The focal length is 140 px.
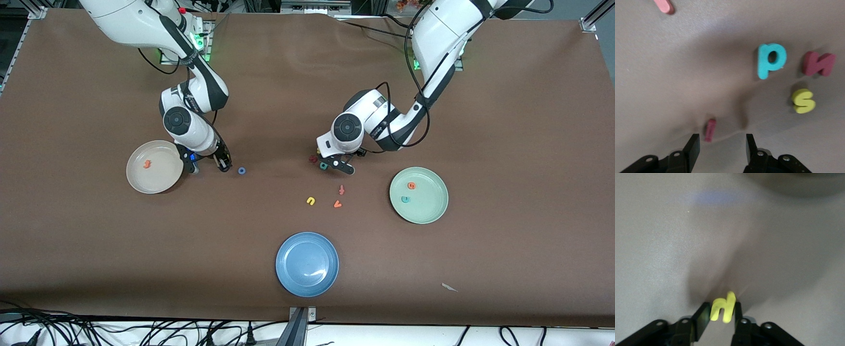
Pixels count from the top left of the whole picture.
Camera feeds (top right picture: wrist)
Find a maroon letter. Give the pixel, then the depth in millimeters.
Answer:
[818, 63], 128 millimeters

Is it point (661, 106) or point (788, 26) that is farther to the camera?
point (661, 106)

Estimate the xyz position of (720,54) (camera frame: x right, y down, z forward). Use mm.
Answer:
(-10, -31, 130)

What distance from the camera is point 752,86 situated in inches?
5.60

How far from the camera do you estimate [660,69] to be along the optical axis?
134 millimetres

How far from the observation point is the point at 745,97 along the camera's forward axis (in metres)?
0.15

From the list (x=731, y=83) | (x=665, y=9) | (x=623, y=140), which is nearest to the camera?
(x=665, y=9)

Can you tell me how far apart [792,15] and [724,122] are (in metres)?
0.12

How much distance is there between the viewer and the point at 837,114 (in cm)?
15.6

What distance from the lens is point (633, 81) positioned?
0.14 metres

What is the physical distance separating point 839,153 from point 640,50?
25.6cm

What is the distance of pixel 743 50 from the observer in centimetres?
12.9

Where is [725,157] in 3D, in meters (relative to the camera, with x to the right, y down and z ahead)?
(-0.008, 0.088, 0.176)

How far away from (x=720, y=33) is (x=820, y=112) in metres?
0.14

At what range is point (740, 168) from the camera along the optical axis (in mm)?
182

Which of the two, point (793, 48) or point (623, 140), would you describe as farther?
point (623, 140)

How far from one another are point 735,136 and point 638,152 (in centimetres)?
12.1

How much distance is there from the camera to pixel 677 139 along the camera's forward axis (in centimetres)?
16.4
